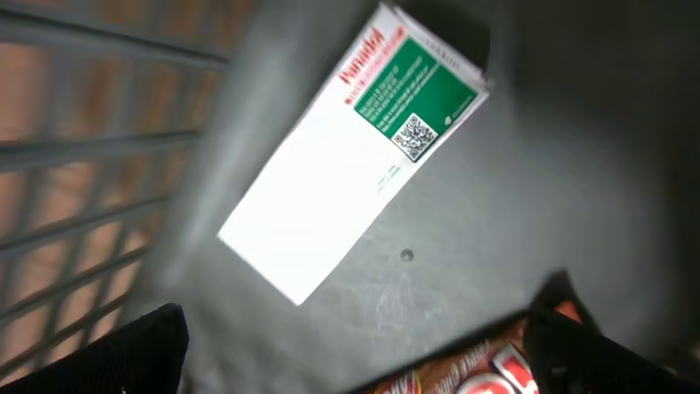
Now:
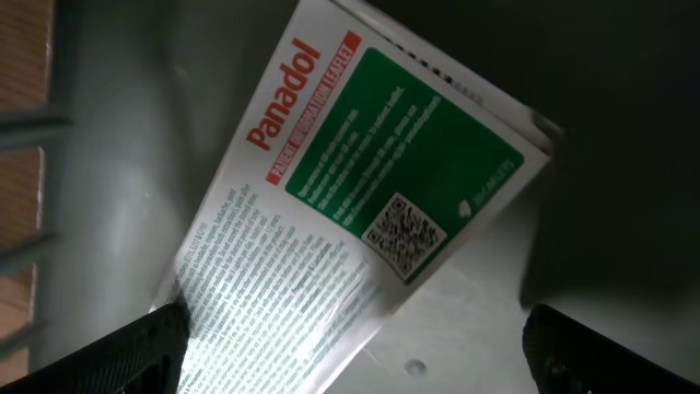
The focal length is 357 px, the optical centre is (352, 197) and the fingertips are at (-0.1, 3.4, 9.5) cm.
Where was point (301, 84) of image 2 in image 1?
[372, 50]
